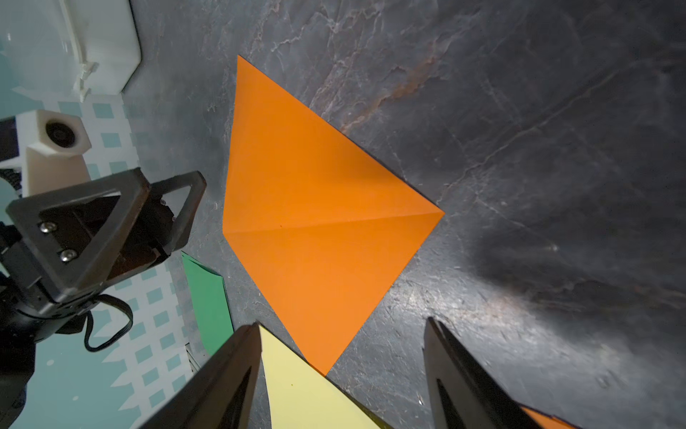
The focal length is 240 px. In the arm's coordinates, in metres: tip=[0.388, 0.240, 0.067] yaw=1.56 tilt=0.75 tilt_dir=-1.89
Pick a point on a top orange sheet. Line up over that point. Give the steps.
Top orange sheet: pixel (327, 224)
Going straight down, the gripper lands at: (404, 285)
Offset right in the picture ≈ -0.058 m
Offset up in the picture ≈ 0.021 m
Picture right, in the arm's axes = (cos(yaw), sin(yaw)) = (cos(1.56), sin(1.56)) = (0.011, 1.000)
Picture up, in the arm's axes = (-sin(yaw), cos(yaw)) = (-1.000, 0.011)
Move = offset right · picture right + offset up · picture up = -0.058 · (0.011, 1.000) + 0.021 · (-1.000, 0.011) = (-0.022, -0.058) m
Target = tip + move = (0.388, 0.240) + (-0.022, -0.058) = (0.366, 0.182) m
Length of the move = √((-0.022)² + (-0.058)²) = 0.062 m
Lined up before the move (within 0.02 m)? 0.062 ≥ 0.02, so no
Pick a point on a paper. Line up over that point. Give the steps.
Paper: pixel (205, 282)
Going straight down, the gripper lands at: (404, 285)
Offset right in the picture ≈ -0.336 m
Offset up in the picture ≈ -0.133 m
Picture right, in the arm's axes = (cos(yaw), sin(yaw)) = (cos(1.56), sin(1.56)) = (0.011, 1.000)
Picture up, in the arm's axes = (-sin(yaw), cos(yaw)) = (-1.000, 0.011)
Move = offset right · picture right + offset up · picture up = -0.336 · (0.011, 1.000) + (-0.133) · (-1.000, 0.011) = (0.129, -0.337) m
Target = tip + move = (0.388, 0.240) + (0.129, -0.337) = (0.517, -0.097) m
Length of the move = √(0.129² + (-0.337)²) = 0.361 m
Lined up before the move (within 0.02 m)? 0.361 ≥ 0.02, so no
